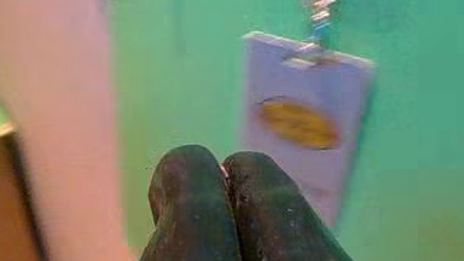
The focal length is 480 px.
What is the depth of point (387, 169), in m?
0.18
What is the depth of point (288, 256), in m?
0.07
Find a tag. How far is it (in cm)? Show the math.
Pixel: (302, 120)
Edges: (244, 116), (355, 143)
Span in pixels = √((355 − 244)² + (143 − 116)²) = 114 px
Real span ≈ 4.9 cm
Depth = focal length × real span ÷ span in pixels = 480 × 4.9 ÷ 114 = 20.6 cm
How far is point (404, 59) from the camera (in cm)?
15.7
